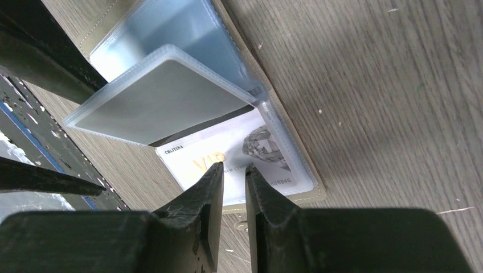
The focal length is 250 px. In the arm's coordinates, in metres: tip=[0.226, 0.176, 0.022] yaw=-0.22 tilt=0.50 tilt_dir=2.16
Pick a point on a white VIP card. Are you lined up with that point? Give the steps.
White VIP card: pixel (188, 154)
Where the gripper would land: (235, 166)
Offset right in the picture ≈ -0.034 m
Offset up in the picture ≈ 0.000 m
Picture right, in the arm's axes = (cos(yaw), sin(yaw)) = (cos(-0.22), sin(-0.22)) = (0.976, -0.218)
Picture up, in the arm's axes = (-sin(yaw), cos(yaw)) = (0.218, 0.976)
Move = offset right * picture right + offset up * picture up = -0.034 * (0.976, -0.218) + 0.000 * (0.218, 0.976) = (-0.033, 0.007) m
Goal = tip + move = (0.226, 0.176) + (-0.033, 0.007) = (0.193, 0.183) m
Length of the move = sqrt((-0.033)^2 + 0.007^2) = 0.034 m
Lined up (within 0.02 m)? 0.034 >= 0.02, so no
